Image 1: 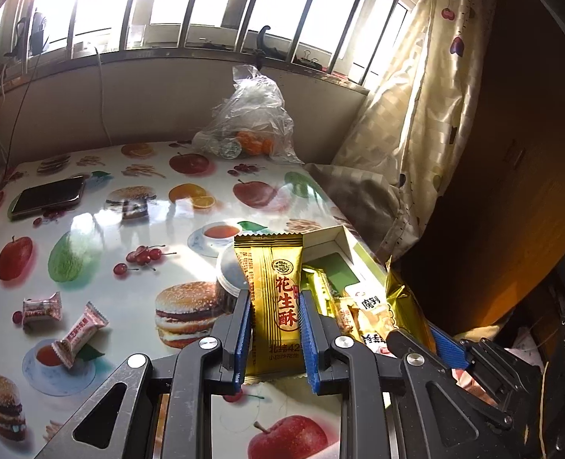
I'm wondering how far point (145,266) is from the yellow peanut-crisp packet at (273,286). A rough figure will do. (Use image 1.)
I'd say 0.22 metres.
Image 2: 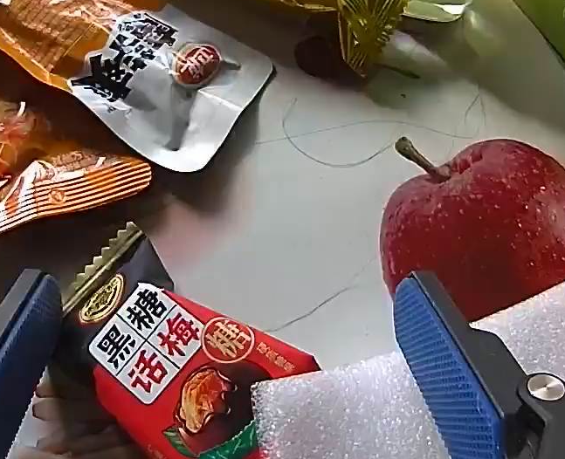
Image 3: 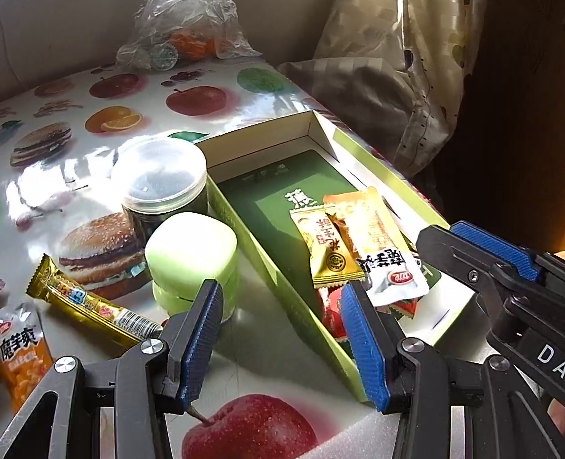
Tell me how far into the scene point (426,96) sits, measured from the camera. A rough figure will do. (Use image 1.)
0.51 metres.
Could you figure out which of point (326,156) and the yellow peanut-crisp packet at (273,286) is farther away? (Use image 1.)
Point (326,156), I'd say.
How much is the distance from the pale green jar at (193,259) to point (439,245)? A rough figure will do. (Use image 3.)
Around 0.12 metres, point to point.
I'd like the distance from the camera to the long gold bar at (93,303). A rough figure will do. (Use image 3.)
0.17 metres.
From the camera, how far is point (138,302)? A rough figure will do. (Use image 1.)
Estimated at 0.22 metres.
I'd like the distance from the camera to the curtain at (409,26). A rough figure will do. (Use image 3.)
The camera is 0.47 metres from the curtain at (409,26).
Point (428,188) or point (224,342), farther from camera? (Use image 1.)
That would be point (428,188).
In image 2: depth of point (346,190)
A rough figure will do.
0.15 metres.
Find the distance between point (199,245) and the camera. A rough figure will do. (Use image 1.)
Somewhere near 0.31 metres.
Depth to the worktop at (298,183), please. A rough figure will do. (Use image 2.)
0.15 metres from the camera.
